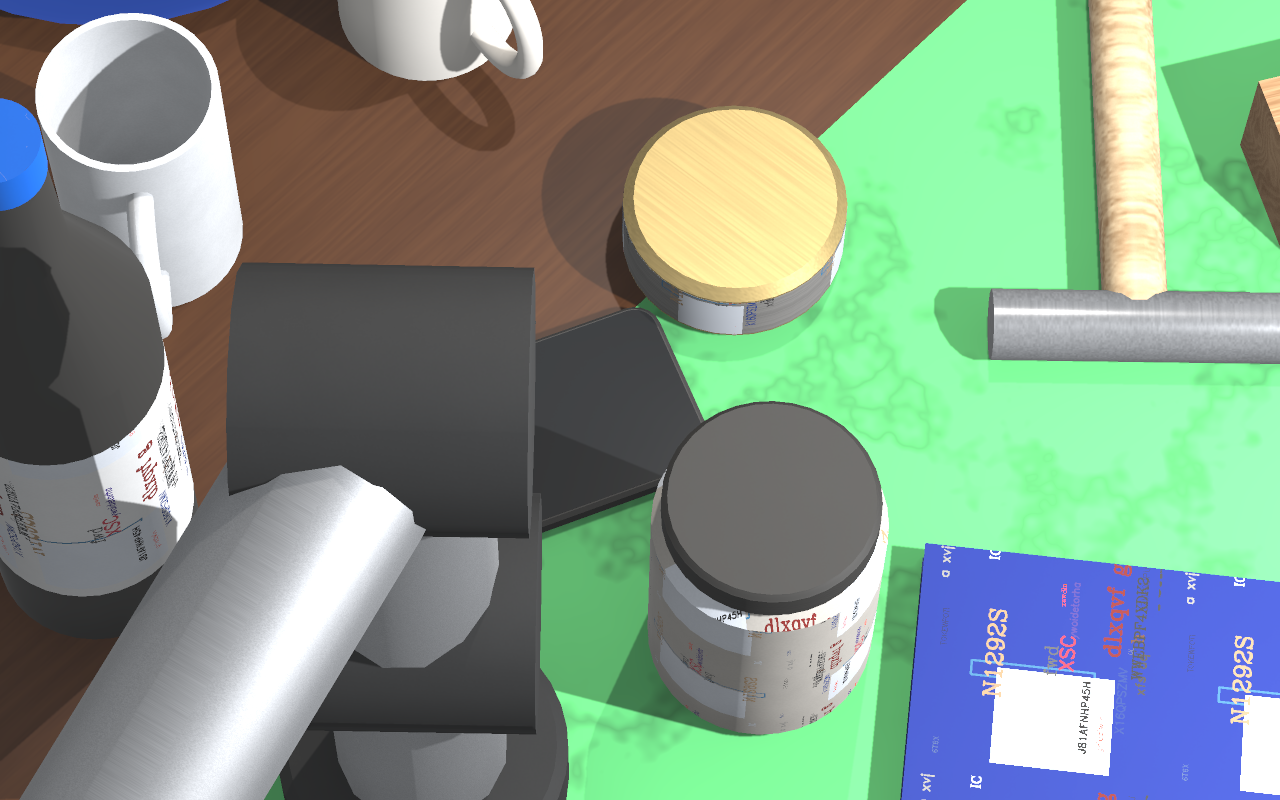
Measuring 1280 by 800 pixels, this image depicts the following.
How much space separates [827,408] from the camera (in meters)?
1.516

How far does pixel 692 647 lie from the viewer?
140.2 centimetres

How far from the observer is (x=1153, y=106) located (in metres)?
1.551

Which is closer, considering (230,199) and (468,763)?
(468,763)

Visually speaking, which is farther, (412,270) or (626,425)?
(626,425)

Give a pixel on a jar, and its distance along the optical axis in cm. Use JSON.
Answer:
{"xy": [765, 567], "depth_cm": 135.4}

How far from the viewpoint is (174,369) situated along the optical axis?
1.520 m

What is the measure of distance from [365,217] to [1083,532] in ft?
0.989

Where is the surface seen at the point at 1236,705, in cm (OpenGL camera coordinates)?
(21.5, -11.0, -144.9)

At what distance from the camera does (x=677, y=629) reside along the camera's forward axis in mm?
1401

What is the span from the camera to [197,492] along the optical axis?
1.497 m

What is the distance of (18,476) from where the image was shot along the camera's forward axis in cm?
134.7

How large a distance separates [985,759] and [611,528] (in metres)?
0.166

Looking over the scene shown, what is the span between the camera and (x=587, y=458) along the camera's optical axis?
1.496m

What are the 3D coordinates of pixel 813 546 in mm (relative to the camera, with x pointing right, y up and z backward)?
(59, -50, -1358)

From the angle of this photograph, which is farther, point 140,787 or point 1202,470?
point 1202,470

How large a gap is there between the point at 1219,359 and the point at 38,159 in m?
0.500

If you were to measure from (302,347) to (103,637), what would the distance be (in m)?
0.368
